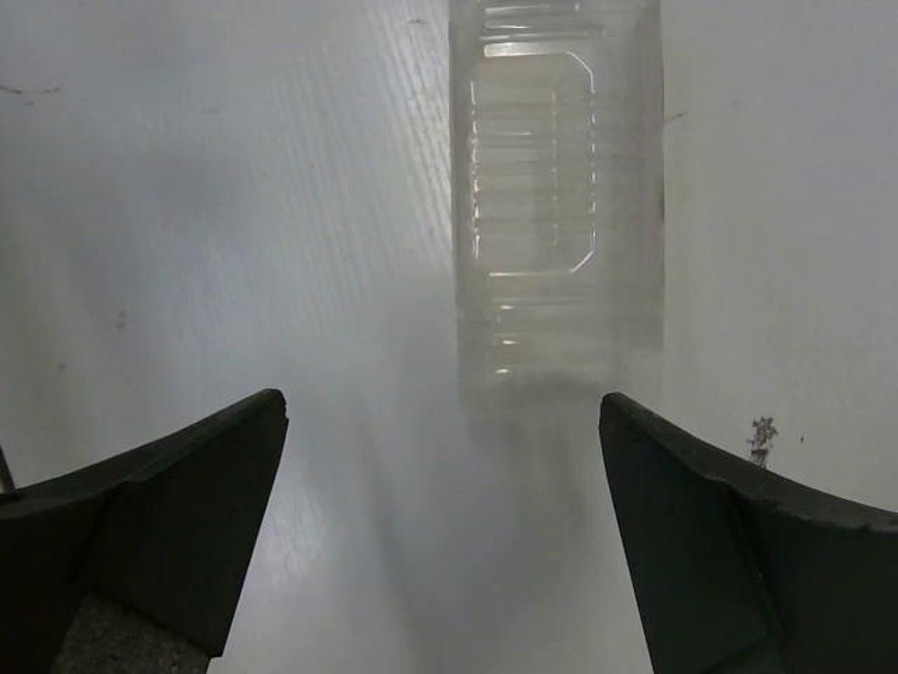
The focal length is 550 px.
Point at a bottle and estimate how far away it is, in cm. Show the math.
Pixel: (559, 284)
Opposite edges: (454, 207), (646, 198)
Size in the image = √((646 − 454)² + (207 − 198)²) = 192 px
Physical size ≈ 9.5 cm
Distance = focal length × physical size ÷ size in the image = 550 × 9.5 ÷ 192 = 27.2 cm
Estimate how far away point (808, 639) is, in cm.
6.3
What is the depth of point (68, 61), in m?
0.269
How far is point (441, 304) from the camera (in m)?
0.278
